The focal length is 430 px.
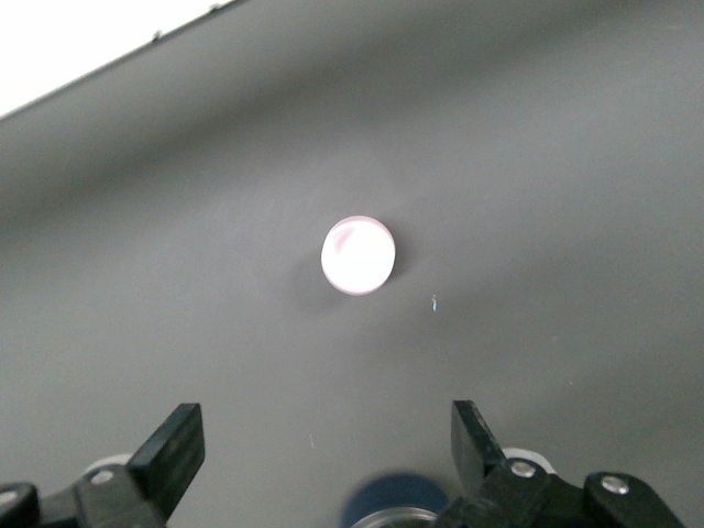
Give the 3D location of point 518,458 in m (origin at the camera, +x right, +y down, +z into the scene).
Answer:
(0.042, 0.049, 0.110)

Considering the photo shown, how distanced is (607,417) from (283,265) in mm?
473

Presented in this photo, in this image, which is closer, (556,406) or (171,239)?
(171,239)

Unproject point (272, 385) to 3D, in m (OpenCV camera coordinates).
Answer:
(-0.107, 0.150, 0.547)

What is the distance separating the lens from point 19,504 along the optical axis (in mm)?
95

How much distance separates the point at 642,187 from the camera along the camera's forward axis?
1.748 feet

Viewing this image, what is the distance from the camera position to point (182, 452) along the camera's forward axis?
13.3 cm

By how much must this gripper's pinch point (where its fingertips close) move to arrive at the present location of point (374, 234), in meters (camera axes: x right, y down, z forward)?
(0.030, -0.098, 0.288)

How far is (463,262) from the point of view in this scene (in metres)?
0.537

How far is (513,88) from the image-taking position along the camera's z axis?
516 millimetres

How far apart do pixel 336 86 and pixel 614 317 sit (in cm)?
45.9

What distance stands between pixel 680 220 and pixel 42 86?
802 millimetres

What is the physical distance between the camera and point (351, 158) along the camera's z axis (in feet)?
1.707

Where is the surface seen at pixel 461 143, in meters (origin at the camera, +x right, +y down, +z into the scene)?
(0.130, -0.153, 0.521)

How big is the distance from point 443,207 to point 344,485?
386 mm

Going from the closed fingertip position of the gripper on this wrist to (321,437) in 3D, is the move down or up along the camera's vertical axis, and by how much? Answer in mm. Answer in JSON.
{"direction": "down", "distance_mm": 158}

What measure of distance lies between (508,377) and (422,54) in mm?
419

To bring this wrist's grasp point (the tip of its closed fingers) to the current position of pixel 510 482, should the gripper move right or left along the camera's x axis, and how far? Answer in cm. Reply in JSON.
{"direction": "right", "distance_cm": 4.7}

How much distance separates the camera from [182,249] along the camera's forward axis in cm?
52.6

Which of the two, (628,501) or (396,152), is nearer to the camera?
(628,501)

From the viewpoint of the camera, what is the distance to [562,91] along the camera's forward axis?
0.518 m

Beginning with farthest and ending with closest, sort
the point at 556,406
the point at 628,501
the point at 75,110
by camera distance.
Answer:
1. the point at 556,406
2. the point at 75,110
3. the point at 628,501

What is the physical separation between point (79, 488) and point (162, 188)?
1.558ft

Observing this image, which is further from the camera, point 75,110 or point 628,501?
point 75,110

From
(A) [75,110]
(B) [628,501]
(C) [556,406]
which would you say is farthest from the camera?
(C) [556,406]

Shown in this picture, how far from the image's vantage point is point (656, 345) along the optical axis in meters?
0.555

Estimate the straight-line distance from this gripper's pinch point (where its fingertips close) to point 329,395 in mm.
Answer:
400
